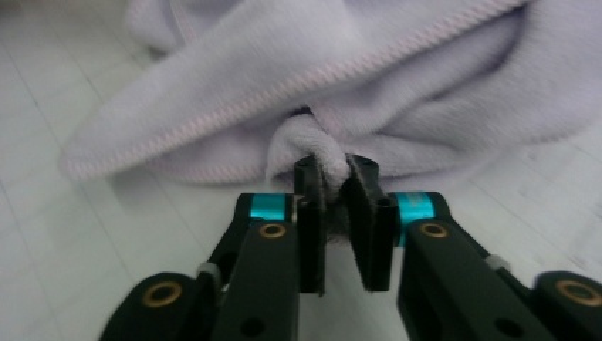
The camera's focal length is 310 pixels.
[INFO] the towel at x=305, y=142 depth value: 86 millimeters.
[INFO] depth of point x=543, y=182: 119 millimeters.
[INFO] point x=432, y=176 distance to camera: 112 millimeters.
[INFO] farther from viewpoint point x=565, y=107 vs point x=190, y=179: Point x=190, y=179.
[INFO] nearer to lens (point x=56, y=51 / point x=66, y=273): Point x=66, y=273.
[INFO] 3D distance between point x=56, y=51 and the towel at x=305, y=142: 156 millimeters.
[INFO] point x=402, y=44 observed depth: 89 millimeters.
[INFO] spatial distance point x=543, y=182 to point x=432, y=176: 47 millimeters.
